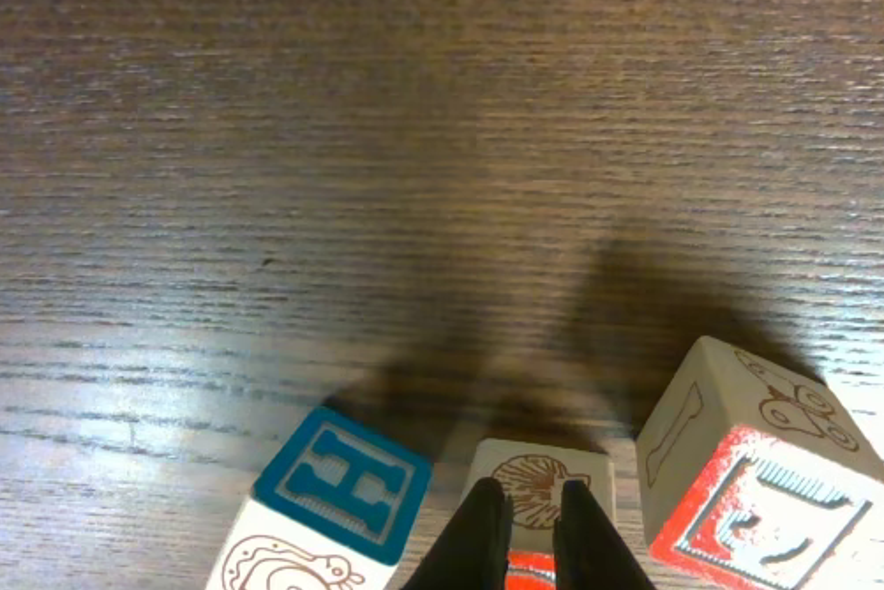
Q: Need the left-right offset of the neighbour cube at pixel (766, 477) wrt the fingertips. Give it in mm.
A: Right: 37 millimeters
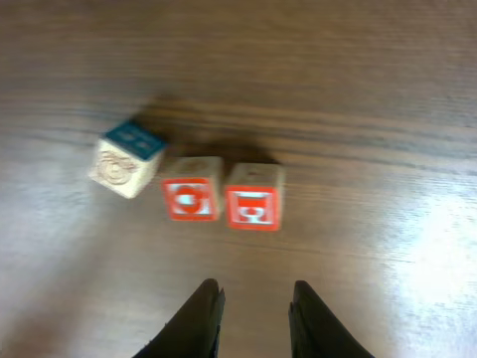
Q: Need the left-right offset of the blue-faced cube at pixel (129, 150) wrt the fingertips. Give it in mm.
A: Left: 72 millimeters
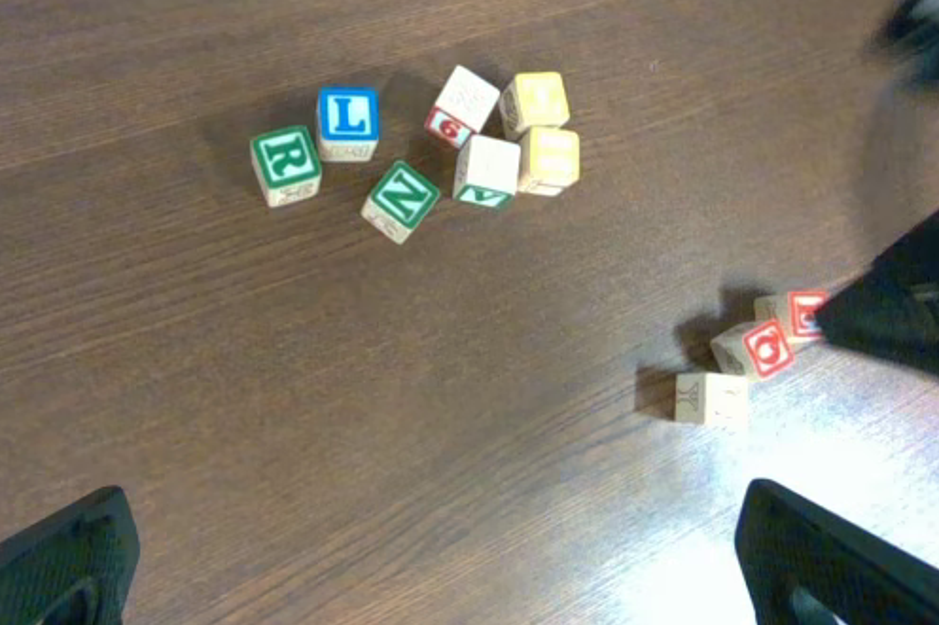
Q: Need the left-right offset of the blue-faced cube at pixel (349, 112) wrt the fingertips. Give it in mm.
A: Left: 49 millimeters
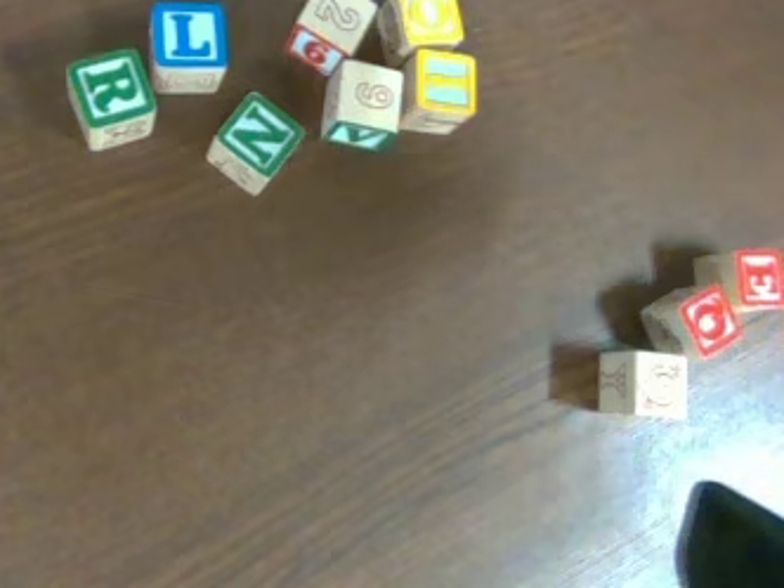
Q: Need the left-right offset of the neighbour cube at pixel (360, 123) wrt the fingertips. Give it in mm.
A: Right: 13 millimeters
